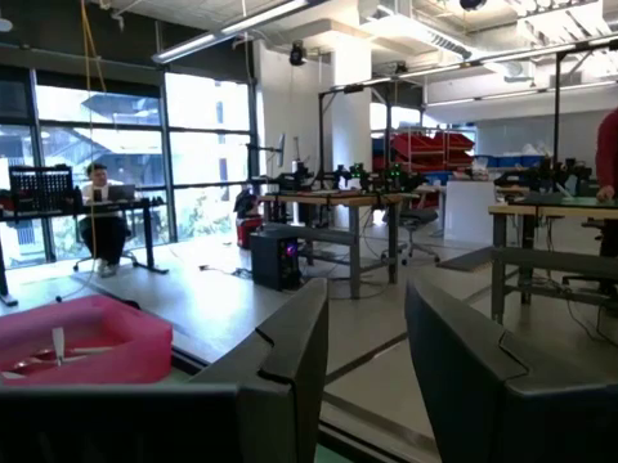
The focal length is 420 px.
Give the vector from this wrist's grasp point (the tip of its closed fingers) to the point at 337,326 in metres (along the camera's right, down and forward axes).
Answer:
(0.187, 0.635, 2.801)

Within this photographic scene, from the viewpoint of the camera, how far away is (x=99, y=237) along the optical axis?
4369 mm

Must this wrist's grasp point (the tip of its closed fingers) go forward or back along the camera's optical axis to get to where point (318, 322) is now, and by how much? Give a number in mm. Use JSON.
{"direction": "back", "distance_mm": 27}

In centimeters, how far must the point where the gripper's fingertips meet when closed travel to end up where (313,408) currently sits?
3.8

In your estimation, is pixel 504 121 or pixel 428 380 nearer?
pixel 428 380

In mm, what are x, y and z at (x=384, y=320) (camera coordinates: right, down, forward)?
(533, 628, 2934)

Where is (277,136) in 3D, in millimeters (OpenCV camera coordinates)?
(-358, -1103, 4953)

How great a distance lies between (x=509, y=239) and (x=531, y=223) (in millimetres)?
186

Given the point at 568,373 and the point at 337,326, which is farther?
the point at 337,326

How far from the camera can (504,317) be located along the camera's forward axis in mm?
2812

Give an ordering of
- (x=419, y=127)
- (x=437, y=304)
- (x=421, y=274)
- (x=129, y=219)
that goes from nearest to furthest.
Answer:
(x=437, y=304) → (x=421, y=274) → (x=129, y=219) → (x=419, y=127)

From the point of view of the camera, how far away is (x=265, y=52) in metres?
4.777

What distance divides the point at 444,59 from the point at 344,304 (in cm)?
344.0

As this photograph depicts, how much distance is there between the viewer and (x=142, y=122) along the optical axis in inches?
182.68

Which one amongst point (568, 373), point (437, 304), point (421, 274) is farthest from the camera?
point (421, 274)

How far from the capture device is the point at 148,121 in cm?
467.9

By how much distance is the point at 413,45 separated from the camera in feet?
16.451

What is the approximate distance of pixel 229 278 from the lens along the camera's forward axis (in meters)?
4.028

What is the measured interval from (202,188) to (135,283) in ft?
5.088

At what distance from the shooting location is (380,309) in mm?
3162

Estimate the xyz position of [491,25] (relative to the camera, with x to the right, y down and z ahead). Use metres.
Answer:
(2.051, -2.324, 4.575)

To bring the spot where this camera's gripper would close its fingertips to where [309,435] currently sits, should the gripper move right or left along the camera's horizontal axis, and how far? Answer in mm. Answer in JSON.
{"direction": "left", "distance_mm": 18}

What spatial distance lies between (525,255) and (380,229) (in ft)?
6.598

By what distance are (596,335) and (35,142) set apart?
4.868m

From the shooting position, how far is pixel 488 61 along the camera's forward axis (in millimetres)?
4690

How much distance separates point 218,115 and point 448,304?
5303 mm

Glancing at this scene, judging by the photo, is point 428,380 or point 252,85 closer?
point 428,380
